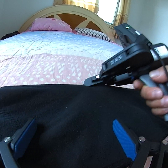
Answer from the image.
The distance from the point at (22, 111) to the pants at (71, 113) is 0.07 m.
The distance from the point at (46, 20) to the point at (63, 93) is 1.39 m.
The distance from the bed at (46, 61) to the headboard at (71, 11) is 1.66 m.
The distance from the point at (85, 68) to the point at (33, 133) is 0.24 m.
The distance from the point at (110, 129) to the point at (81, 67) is 0.21 m.
